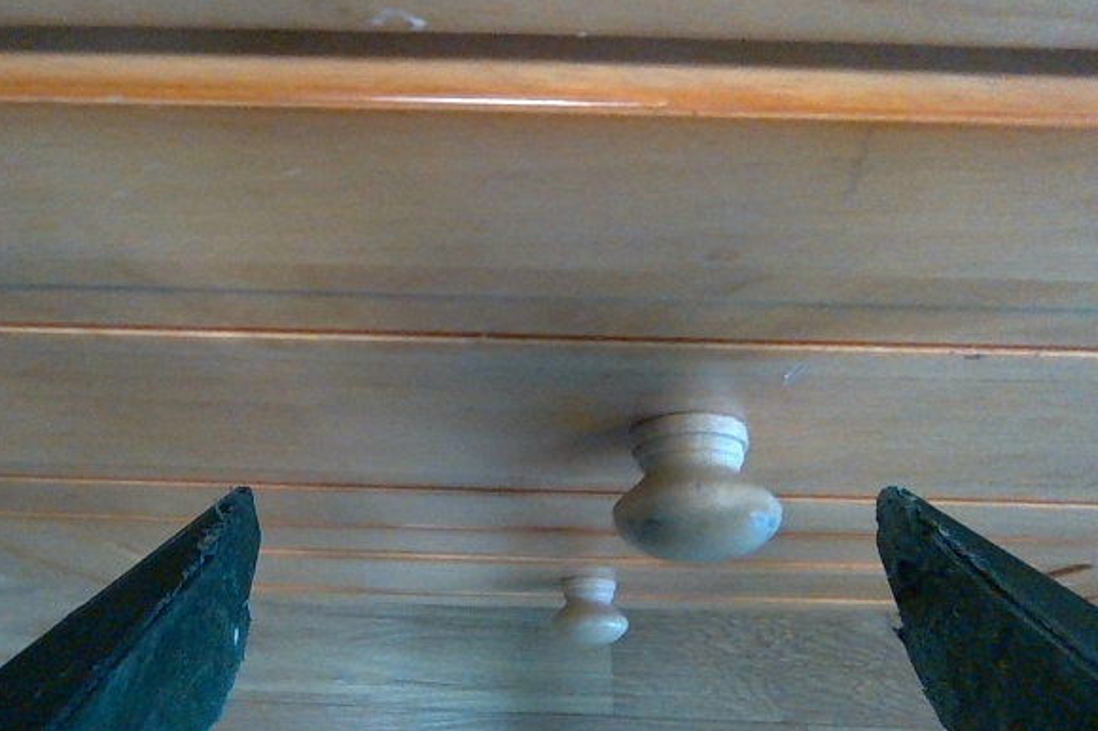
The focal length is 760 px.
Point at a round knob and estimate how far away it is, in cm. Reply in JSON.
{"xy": [691, 510], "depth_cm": 10.7}
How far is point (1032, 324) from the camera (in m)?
0.086
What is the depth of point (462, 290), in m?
0.082
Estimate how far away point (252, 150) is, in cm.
6.3
